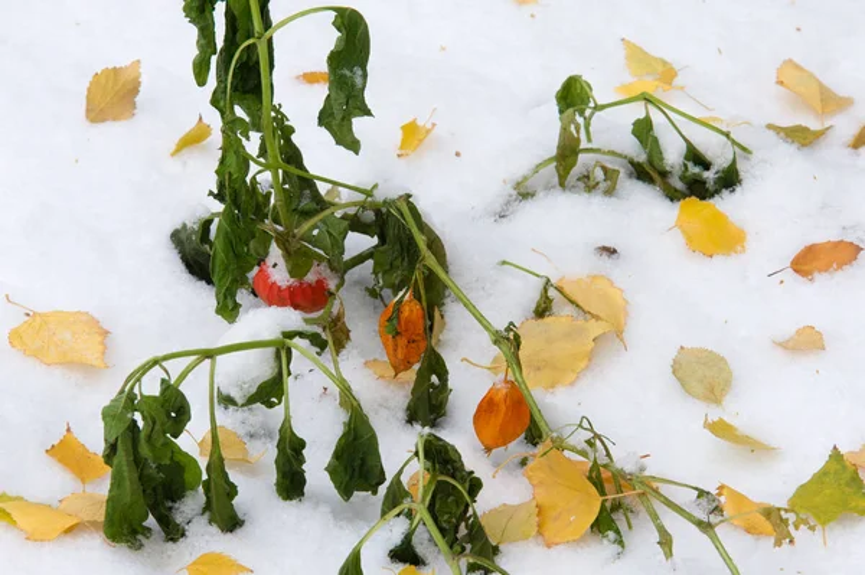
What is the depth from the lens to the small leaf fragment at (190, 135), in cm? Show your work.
Edges: (204, 120), (171, 156)
Actual size across the line of sight ≈ 3.1 cm
Apparent size = √((204 − 171)² + (156 − 120)²) = 49 px
Focal length ≈ 2620 px
Distance = focal length × actual size / apparent size = 2620 × 3.1 / 49 = 165.8 cm
